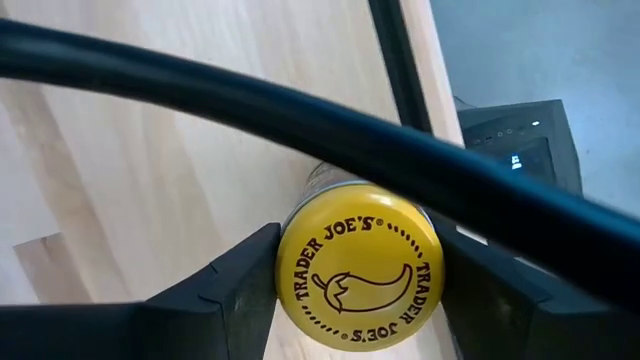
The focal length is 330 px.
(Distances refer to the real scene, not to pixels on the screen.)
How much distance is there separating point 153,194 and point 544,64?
1.100 metres

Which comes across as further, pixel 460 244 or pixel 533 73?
pixel 533 73

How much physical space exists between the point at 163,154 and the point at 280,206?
72 millimetres

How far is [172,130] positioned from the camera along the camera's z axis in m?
0.178

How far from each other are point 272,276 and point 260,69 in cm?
12.1

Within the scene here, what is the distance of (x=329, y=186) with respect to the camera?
8.7 centimetres

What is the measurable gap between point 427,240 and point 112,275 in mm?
217

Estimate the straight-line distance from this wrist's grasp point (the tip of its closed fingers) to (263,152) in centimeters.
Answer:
9.1

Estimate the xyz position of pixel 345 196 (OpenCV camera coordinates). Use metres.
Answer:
(0.005, 0.003, 0.080)

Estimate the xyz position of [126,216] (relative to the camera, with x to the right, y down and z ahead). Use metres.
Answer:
(-0.117, 0.020, 0.189)

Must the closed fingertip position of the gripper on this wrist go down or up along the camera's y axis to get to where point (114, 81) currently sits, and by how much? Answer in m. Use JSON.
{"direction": "up", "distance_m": 0.034}

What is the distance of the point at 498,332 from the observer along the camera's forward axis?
6.8 cm

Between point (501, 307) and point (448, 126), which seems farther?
point (448, 126)

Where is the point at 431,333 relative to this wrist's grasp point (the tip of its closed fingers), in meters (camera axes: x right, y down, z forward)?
(0.071, 0.096, 0.136)

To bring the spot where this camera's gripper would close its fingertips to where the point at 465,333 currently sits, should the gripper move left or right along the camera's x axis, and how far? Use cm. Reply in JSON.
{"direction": "right", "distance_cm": 2.5}

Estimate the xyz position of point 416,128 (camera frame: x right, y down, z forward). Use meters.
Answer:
(0.054, -0.032, 0.190)

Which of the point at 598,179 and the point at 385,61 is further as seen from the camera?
the point at 598,179

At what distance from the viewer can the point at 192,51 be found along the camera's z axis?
17.0cm

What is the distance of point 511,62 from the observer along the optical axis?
3.039 ft

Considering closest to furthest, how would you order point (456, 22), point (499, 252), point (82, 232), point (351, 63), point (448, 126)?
point (499, 252), point (351, 63), point (448, 126), point (82, 232), point (456, 22)

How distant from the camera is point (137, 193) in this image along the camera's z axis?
18.6cm

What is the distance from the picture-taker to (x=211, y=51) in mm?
170

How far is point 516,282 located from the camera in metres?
0.065

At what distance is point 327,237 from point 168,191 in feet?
0.454

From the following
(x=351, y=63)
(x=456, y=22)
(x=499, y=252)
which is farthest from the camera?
(x=456, y=22)

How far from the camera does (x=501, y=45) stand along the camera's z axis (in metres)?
0.919

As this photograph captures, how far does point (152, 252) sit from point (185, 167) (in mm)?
57
